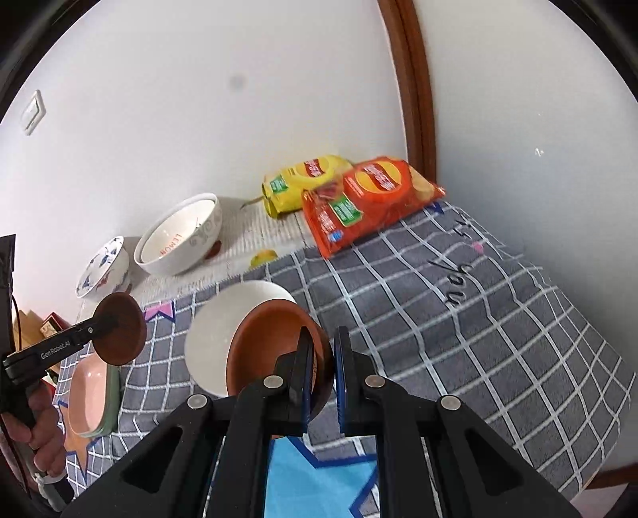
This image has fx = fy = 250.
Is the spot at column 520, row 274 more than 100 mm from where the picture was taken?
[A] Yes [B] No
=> [A]
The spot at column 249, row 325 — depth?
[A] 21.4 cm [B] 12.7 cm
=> [B]
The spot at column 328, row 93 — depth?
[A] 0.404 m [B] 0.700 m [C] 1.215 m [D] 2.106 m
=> [A]
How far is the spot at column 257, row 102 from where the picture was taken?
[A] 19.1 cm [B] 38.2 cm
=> [B]
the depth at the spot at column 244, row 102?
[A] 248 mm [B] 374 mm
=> [B]
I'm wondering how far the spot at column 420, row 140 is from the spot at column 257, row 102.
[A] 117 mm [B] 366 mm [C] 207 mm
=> [B]
